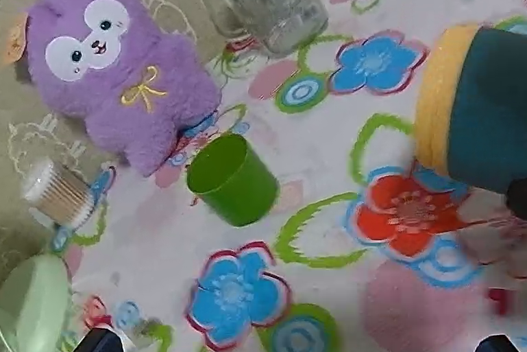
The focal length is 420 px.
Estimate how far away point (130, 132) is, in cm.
37.1
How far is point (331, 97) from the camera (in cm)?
33.9
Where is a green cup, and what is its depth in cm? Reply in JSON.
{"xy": [228, 176], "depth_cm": 29.7}
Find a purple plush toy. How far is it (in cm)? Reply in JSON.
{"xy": [103, 62], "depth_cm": 33.9}
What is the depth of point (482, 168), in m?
0.143
